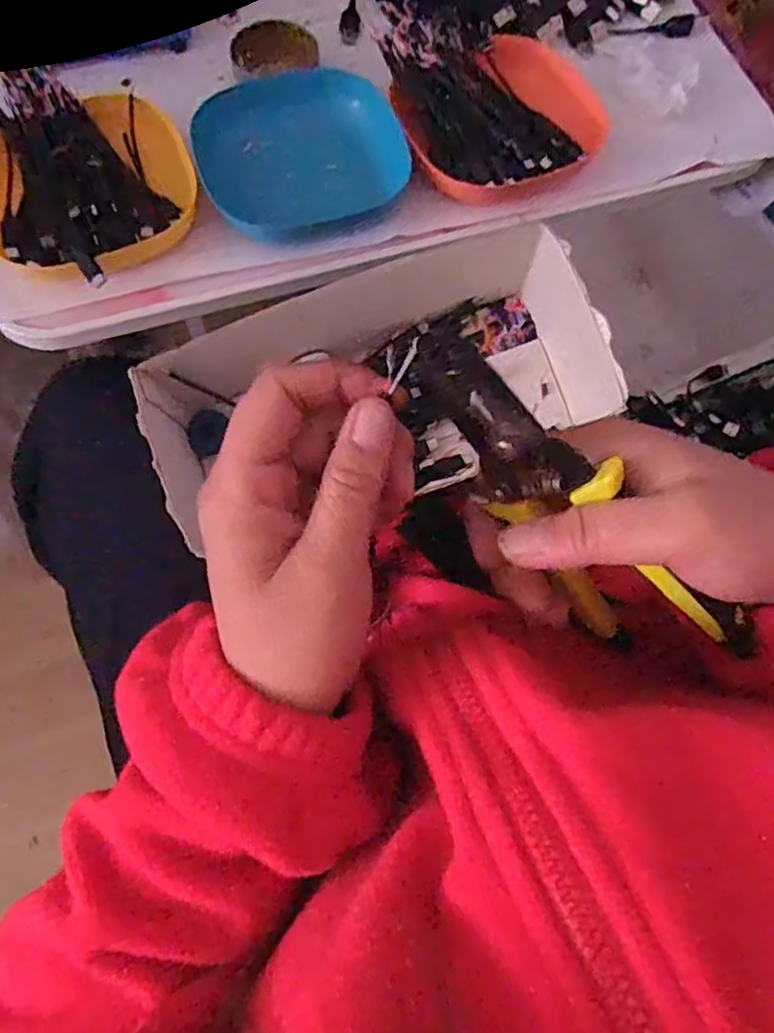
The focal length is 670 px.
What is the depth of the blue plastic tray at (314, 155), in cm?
46.9
